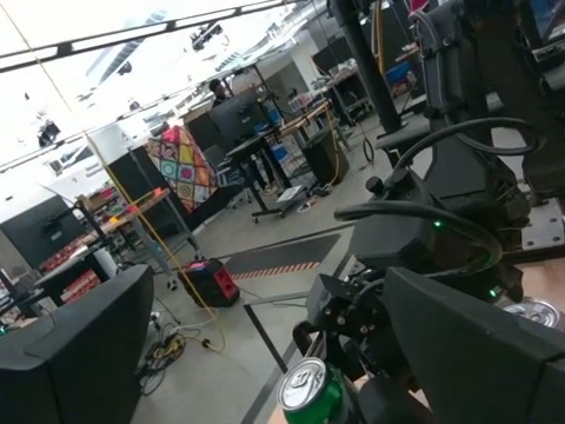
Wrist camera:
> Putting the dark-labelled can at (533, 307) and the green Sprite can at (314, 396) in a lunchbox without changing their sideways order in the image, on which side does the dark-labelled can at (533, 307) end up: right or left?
Right.
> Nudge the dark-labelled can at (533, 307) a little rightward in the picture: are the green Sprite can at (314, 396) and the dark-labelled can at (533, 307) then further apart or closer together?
Further apart.
